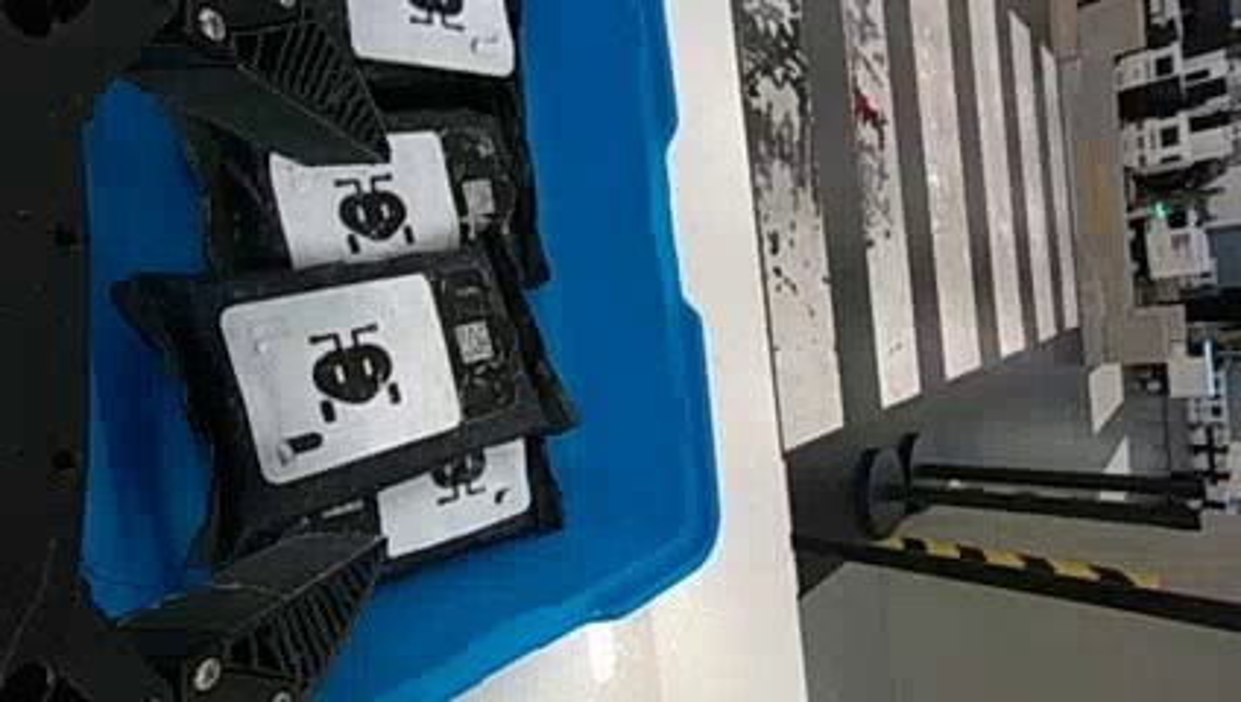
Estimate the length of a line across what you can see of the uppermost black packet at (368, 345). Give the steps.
Real span: about 11.5 cm
Edges: (192, 415), (511, 289)
Span in pixels = sqrt((511 - 192)^2 + (415 - 289)^2) = 343 px
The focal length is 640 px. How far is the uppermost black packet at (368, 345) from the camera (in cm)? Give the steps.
Depth = focal length * real span / span in pixels = 640 * 11.5 / 343 = 21.5 cm
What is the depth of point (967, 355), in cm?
316.8
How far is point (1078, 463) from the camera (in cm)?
486.2
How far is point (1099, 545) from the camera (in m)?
2.032
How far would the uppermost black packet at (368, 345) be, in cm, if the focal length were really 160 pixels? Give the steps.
Depth = focal length * real span / span in pixels = 160 * 11.5 / 343 = 5.4 cm
